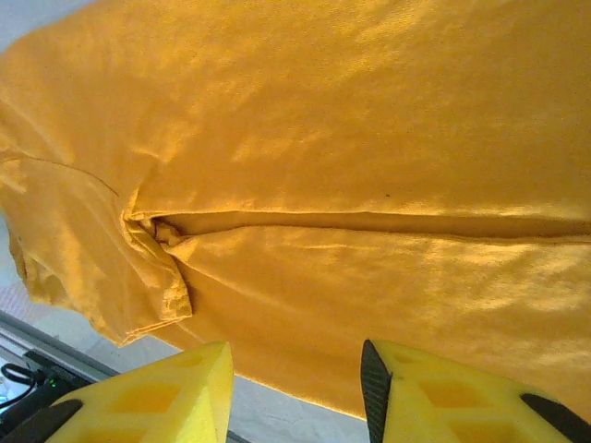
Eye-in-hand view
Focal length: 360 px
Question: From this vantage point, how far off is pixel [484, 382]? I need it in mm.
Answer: About 67 mm

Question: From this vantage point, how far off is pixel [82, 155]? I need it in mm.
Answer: About 242 mm

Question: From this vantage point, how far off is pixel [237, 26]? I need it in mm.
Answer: About 151 mm

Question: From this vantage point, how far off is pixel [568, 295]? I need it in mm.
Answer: About 122 mm

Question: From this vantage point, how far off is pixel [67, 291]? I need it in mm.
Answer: About 302 mm

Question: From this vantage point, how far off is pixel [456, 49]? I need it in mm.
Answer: About 115 mm

